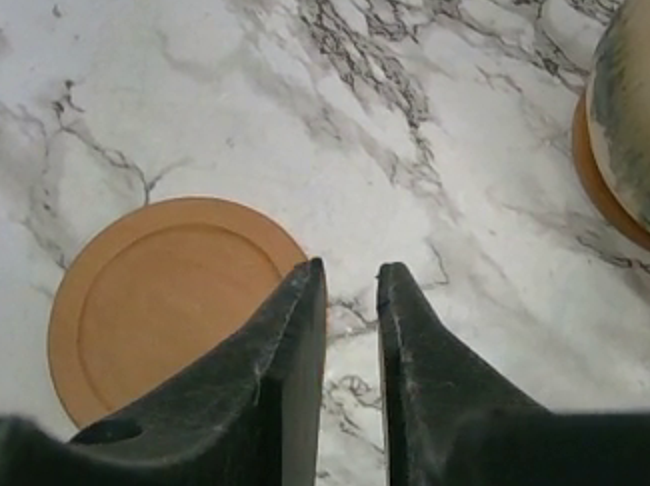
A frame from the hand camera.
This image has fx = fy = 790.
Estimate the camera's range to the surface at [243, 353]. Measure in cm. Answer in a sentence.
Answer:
Relative to the camera, the surface at [243, 353] sits at a depth of 11 cm.
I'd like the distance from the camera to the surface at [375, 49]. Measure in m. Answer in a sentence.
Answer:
The surface at [375, 49] has a depth from the camera of 0.30 m.
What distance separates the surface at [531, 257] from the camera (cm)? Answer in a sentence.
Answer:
The surface at [531, 257] sits 28 cm from the camera.
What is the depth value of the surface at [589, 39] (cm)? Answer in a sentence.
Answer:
Looking through the camera, the surface at [589, 39] is about 30 cm away.
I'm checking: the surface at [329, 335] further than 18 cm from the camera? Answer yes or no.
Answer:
Yes.
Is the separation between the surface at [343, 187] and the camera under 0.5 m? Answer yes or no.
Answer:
Yes.
